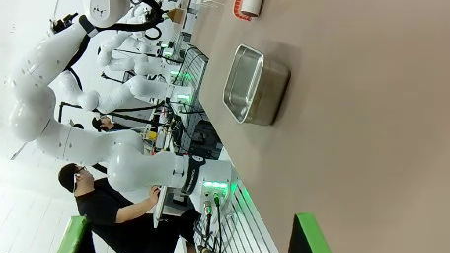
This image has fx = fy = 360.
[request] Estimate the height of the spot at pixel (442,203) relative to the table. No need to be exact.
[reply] 0.00 m
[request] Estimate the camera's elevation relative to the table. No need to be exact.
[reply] 0.27 m
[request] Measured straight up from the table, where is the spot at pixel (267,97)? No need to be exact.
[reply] 0.03 m
